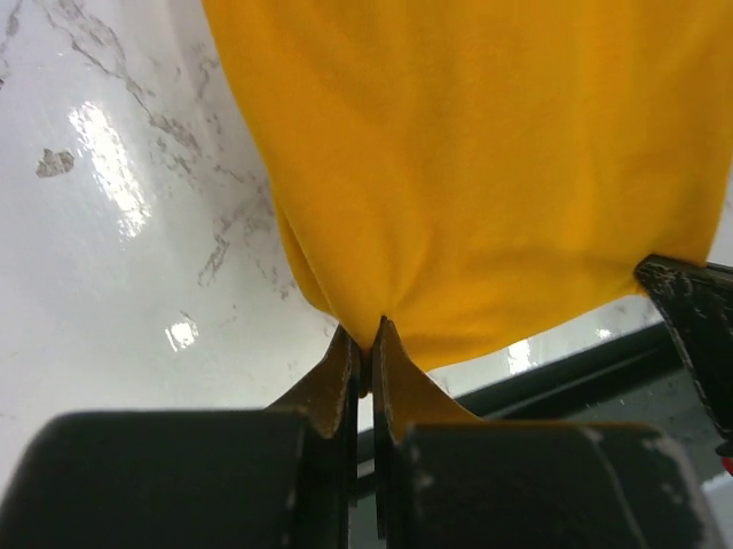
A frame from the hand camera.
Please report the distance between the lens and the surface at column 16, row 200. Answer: Roughly 13.3 cm.
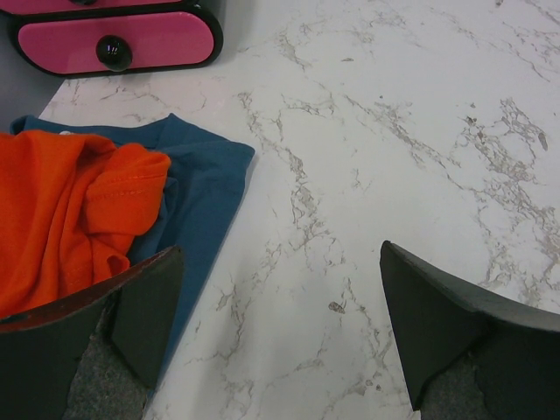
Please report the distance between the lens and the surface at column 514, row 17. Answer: Roughly 36.8 cm.
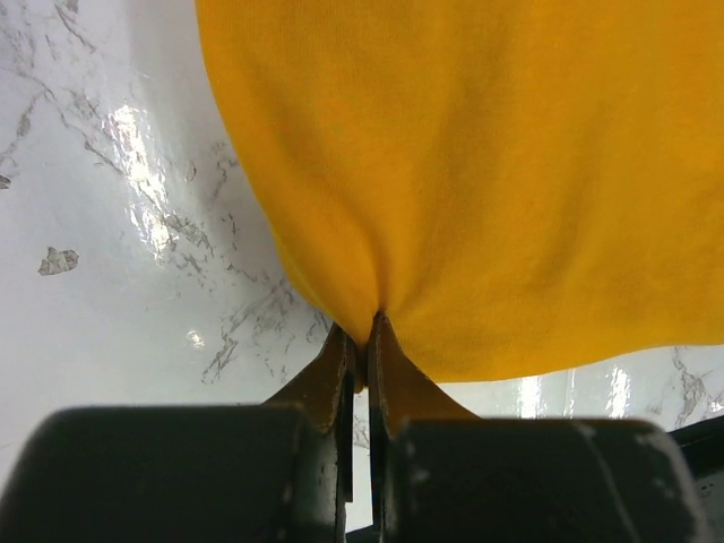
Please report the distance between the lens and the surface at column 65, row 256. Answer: Roughly 12.3 cm.
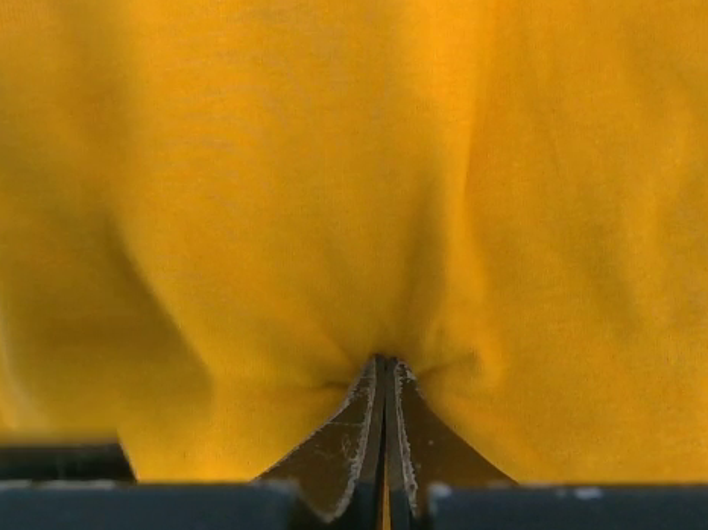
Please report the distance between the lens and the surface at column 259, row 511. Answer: Roughly 3.3 cm.
